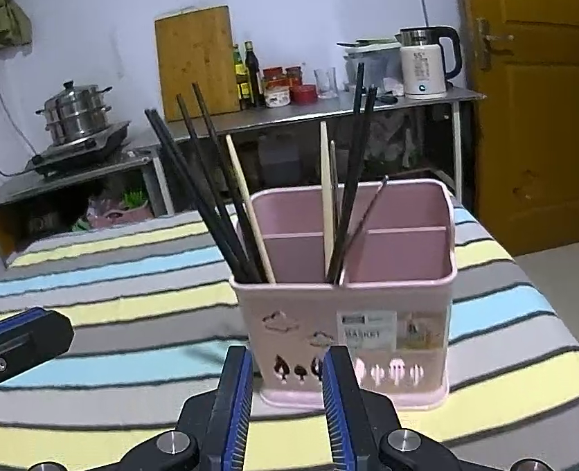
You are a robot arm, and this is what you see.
**Work out how far the point at (506,437) is from the camera's viewpoint. Give it in feet. Reply in plain English.**
The photo places the point at (506,437) at a depth of 0.8 ft.

**please estimate depth for the point at (173,381)
Give it in feet. Reply in plain English.**
The scene depth at the point at (173,381) is 1.1 ft.

**For this image, determine the depth of the point at (280,134). Give it in feet. Reply in plain English.**
In this image, the depth of the point at (280,134) is roughly 5.4 ft.

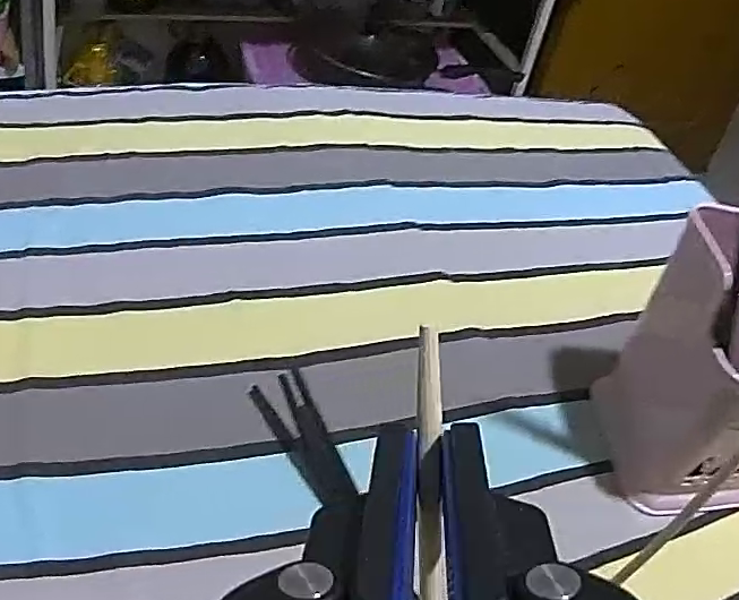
**Work out how far the point at (114,147) is from the camera's viewpoint. Give it in feet. Reply in plain English.**
The photo places the point at (114,147) at a depth of 1.6 ft.

**please estimate depth for the point at (329,230)
Give it in feet. Reply in plain English.**
The scene depth at the point at (329,230) is 1.5 ft.

**For this image, determine the depth of the point at (341,7). Give it in feet. Reply in plain English.**
In this image, the depth of the point at (341,7) is roughly 4.9 ft.

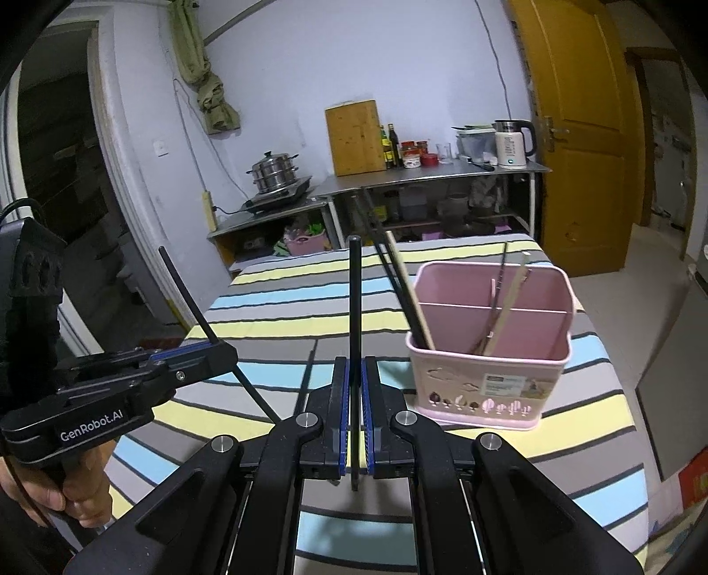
**Work out how far the point at (167,408) is from the camera's viewpoint. Give it in feet. Reply in plain English.**
The photo places the point at (167,408) at a depth of 1.2 ft.

**please estimate depth for the point at (513,141)
Give it in feet. Reply in plain English.**
The scene depth at the point at (513,141) is 3.0 ft.

**For this image, determine the depth of the point at (410,124). Give it in feet. Reply in plain English.**
In this image, the depth of the point at (410,124) is roughly 4.4 ft.

